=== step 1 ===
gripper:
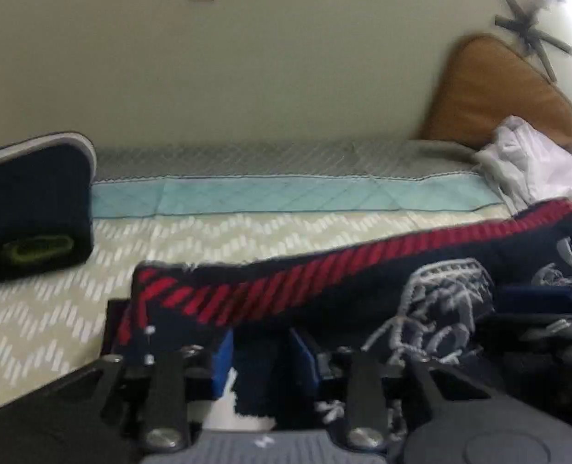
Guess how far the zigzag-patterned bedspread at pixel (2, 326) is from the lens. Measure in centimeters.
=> 15.7 cm
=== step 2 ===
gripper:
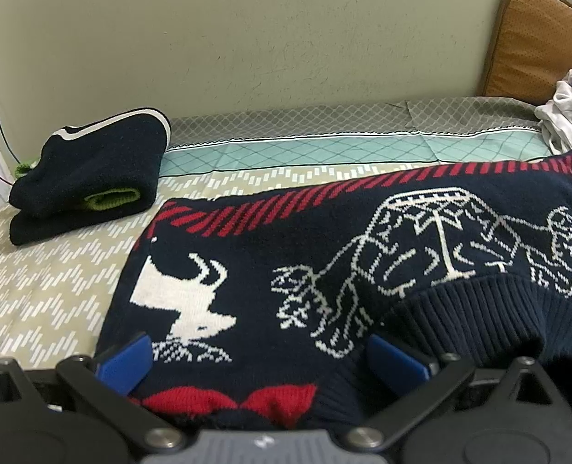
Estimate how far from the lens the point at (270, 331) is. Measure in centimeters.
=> 16.0 cm
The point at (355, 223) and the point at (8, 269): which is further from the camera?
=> the point at (8, 269)
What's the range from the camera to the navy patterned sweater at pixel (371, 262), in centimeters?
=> 15.7 cm
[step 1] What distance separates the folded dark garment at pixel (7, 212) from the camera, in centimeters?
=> 19.1 cm
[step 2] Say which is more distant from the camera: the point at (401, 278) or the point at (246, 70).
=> the point at (246, 70)
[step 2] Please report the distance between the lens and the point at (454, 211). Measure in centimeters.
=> 16.2 cm
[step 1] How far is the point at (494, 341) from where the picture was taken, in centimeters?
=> 13.1 cm
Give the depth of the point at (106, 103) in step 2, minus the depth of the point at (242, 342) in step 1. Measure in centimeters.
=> 29.8 cm
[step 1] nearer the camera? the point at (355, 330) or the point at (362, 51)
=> the point at (355, 330)
